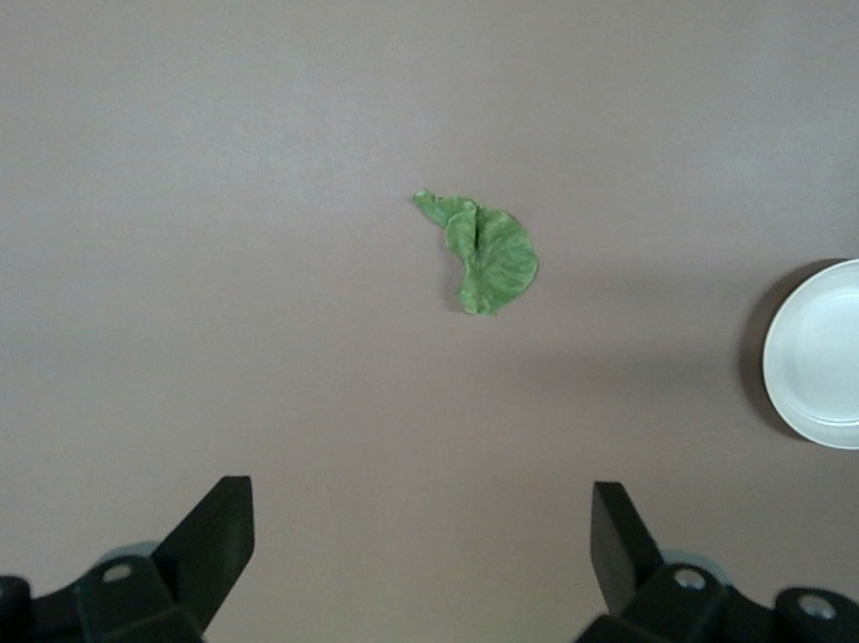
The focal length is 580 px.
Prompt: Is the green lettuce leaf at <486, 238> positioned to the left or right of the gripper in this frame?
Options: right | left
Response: right

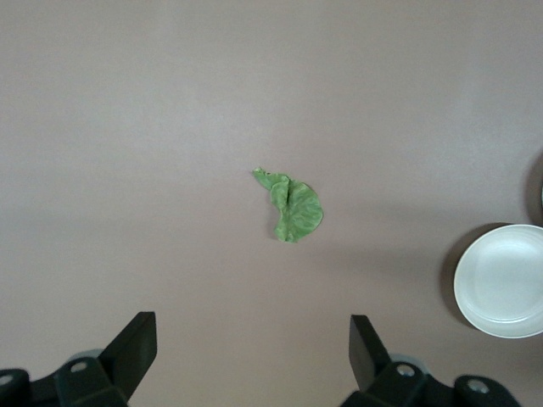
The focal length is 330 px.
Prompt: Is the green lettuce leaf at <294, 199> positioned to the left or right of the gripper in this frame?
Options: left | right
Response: right

